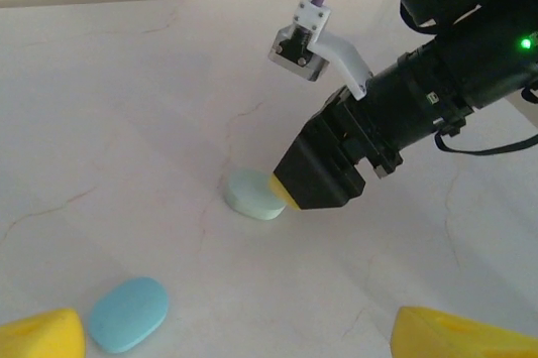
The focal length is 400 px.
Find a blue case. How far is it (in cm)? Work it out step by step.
Location: (128, 314)
Endpoints: (93, 340), (165, 288)
Size in the image = √((165 − 93)² + (340 − 288)²) = 89 px
True size ≈ 6.0 cm
Depth = focal length × true size / size in the image = 400 × 6.0 / 89 = 27.0 cm
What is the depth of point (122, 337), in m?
0.273
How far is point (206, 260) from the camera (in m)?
0.345
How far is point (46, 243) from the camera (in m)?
0.320
